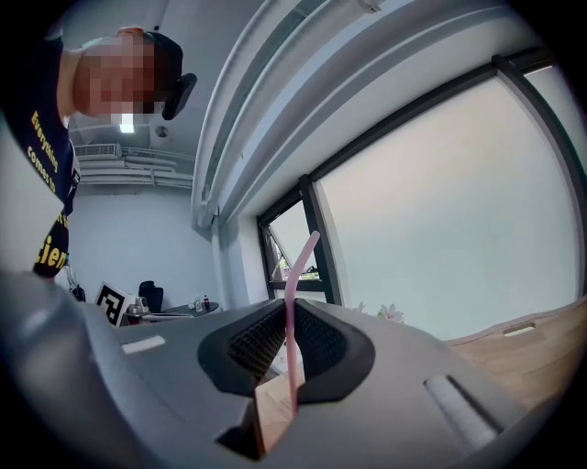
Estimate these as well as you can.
Of pixel (348, 272) and the straw at (288, 301), which is a longer way from the camera?
[A] pixel (348, 272) [B] the straw at (288, 301)
A
Of pixel (364, 197) and pixel (246, 203), which is a longer way from the camera?
[A] pixel (246, 203) [B] pixel (364, 197)
A
Of pixel (214, 271) and pixel (289, 226), which is a longer way from the camera?
[A] pixel (289, 226) [B] pixel (214, 271)
B
Estimate the distance between the camera and pixel (315, 280).
[A] 107.2 centimetres [B] 68.0 centimetres
A
So is pixel (203, 174) further from the camera than 190 centimetres, would you say?
[A] No [B] Yes
A
Estimate, in the real 3D scene, the distance from pixel (246, 203) to the straw at (288, 301).
[A] 87.2 centimetres [B] 51.9 centimetres [C] 146.5 centimetres [D] 30.9 centimetres
C
If you stretched a string from pixel (364, 197) straight to pixel (203, 174), how long would it be?
[A] 132.1 centimetres [B] 58.3 centimetres [C] 87.8 centimetres
A
